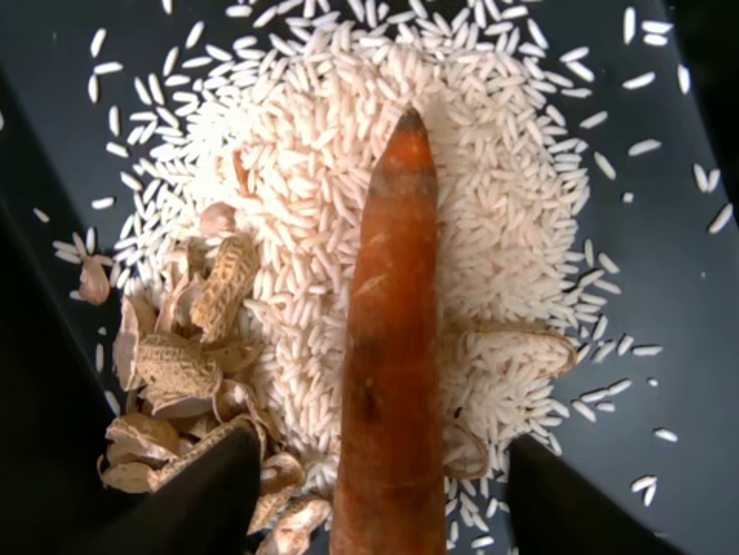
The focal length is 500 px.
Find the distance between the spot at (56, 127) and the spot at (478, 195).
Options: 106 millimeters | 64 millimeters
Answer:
106 millimeters
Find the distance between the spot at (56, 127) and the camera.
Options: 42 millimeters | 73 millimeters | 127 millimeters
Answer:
127 millimeters
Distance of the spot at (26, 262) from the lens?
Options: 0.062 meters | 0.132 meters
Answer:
0.132 meters
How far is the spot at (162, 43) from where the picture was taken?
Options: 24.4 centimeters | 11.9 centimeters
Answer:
11.9 centimeters
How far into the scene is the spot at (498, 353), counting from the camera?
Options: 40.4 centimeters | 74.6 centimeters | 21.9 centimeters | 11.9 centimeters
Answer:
11.9 centimeters
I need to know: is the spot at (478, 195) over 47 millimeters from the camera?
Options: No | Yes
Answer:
Yes
